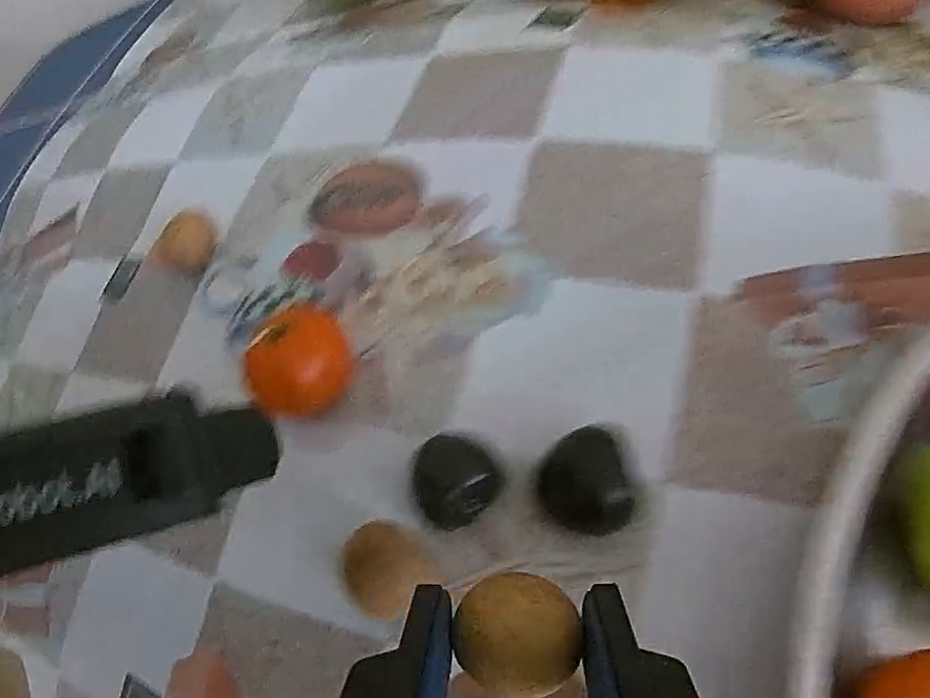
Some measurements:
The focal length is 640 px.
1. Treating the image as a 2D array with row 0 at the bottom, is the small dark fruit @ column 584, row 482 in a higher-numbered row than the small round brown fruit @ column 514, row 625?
yes
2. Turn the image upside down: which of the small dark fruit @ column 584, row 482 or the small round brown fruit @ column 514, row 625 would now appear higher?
the small round brown fruit
